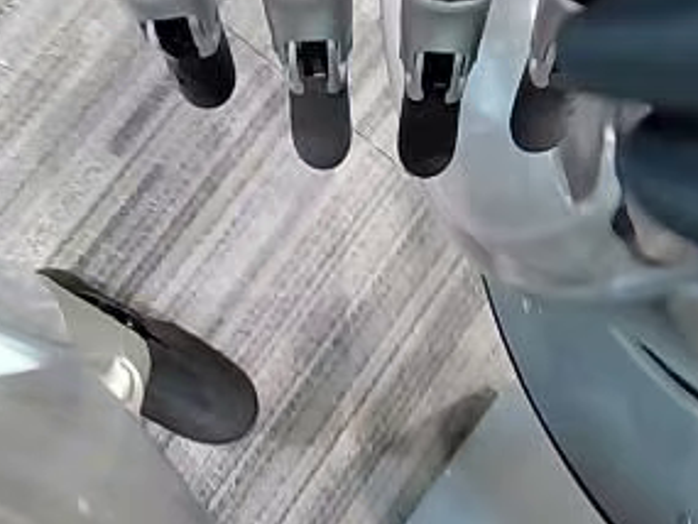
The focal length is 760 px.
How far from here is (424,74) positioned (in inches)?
5.99

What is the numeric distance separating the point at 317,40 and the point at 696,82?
0.374 feet

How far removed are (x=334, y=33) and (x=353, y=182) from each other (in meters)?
0.410

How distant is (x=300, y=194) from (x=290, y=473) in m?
0.197

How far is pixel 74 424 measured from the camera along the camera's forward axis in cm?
21.8

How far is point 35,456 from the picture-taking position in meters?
0.179

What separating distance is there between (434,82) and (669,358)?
0.144m

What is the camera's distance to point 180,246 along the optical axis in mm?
533

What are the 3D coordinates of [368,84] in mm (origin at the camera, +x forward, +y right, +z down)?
(574, 15, -131)

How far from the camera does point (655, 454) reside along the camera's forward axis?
0.255 m

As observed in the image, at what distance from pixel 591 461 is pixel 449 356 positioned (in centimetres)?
27.3

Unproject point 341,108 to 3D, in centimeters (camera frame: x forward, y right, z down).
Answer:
(18.3, -0.2, -3.6)

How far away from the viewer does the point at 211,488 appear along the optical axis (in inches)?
20.56

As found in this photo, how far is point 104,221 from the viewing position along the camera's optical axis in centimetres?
52.6

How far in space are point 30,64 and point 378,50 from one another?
24.0 cm

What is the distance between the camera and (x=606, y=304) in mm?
260

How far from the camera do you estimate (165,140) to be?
53.9 cm

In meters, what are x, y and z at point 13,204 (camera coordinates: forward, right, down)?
(0.521, -0.218, -0.036)
